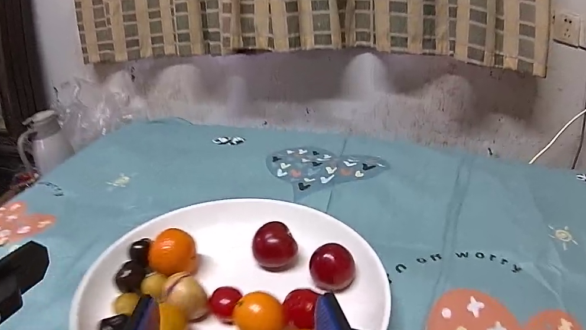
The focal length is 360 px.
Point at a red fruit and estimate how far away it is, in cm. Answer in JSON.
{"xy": [331, 262], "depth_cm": 28.6}
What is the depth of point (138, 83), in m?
1.244
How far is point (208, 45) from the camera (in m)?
0.957
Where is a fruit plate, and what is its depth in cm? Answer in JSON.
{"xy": [222, 227], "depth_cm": 37.9}
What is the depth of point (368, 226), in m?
0.366
